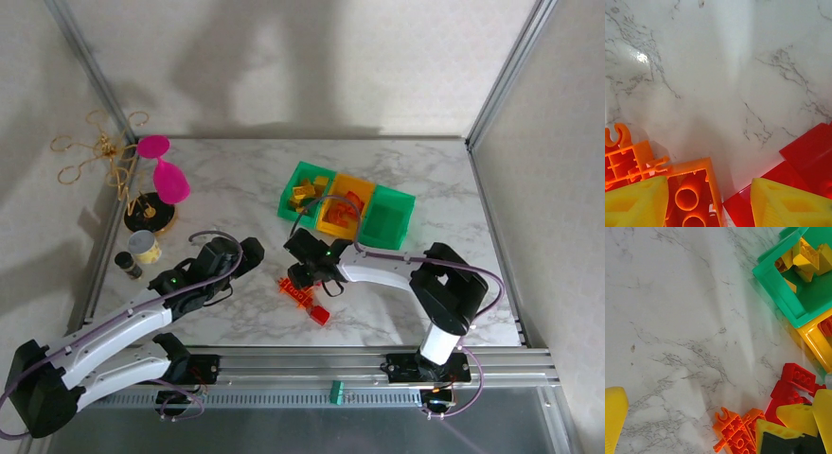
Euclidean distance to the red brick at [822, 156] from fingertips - 2.5 inches
